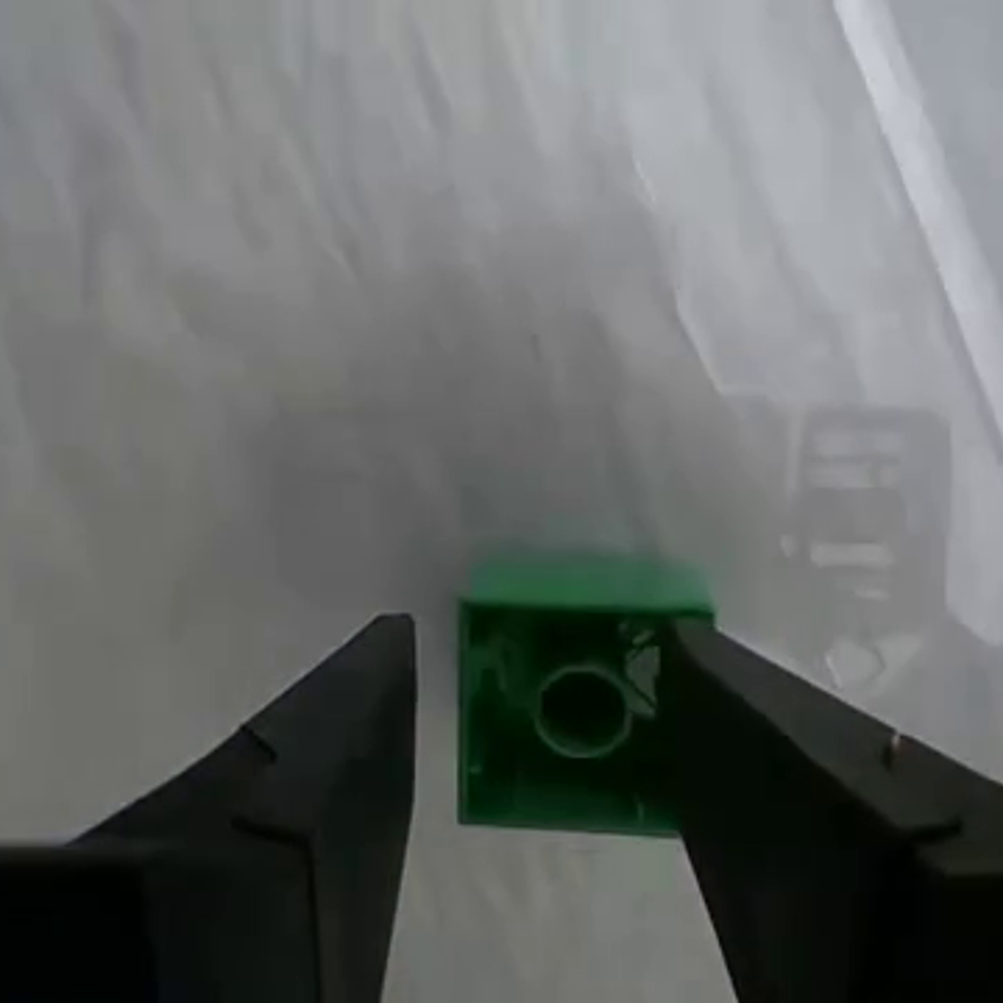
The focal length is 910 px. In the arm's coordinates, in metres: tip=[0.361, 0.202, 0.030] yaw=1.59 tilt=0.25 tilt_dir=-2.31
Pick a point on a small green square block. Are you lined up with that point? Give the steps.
Small green square block: pixel (578, 695)
Spot straight below the gripper: (547, 633)
Gap right in the picture ~ 0.004 m
Gap up in the picture ~ -0.008 m
Picture right, in the arm's axes = (cos(yaw), sin(yaw)) = (cos(1.59), sin(1.59)) = (-0.019, 1.000)
Picture up, in the arm's axes = (-sin(yaw), cos(yaw)) = (-1.000, -0.019)
Move = gap right * picture right + gap up * picture up = 0.004 * (-0.019, 1.000) + (-0.008) * (-1.000, -0.019) = (0.008, 0.004) m
New position = tip + move = (0.361, 0.202) + (0.008, 0.004) = (0.369, 0.206) m
Length of the move = sqrt(0.008**2 + 0.004**2) = 0.009 m
Lined up (within 0.02 m)? 0.009 < 0.02, so yes
